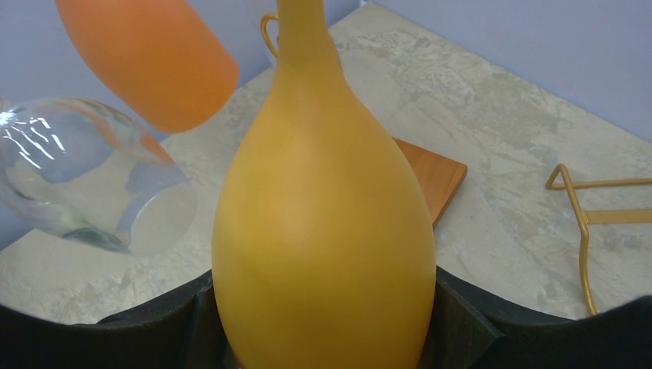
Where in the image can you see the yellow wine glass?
(322, 215)

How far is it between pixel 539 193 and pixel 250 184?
0.35 meters

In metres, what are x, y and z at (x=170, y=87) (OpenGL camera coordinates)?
(-0.102, 0.064, -0.210)

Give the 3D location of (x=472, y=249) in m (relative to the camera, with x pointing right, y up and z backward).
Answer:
(0.137, -0.060, -0.325)

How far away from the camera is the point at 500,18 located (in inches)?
15.67

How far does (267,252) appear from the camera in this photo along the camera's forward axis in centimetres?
7.2

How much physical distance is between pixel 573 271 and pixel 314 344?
0.31 meters

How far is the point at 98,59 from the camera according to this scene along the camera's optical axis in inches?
7.48

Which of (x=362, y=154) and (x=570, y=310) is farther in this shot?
(x=570, y=310)

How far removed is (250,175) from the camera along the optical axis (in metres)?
0.07

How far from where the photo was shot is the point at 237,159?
8.1cm

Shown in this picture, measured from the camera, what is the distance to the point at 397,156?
0.08m

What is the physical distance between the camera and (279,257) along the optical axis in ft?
0.23

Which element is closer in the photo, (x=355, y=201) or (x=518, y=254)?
(x=355, y=201)

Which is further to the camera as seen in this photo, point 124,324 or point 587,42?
point 587,42

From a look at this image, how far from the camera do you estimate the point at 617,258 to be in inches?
11.53

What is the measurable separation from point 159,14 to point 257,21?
1.197 feet

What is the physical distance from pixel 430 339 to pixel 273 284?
0.184ft
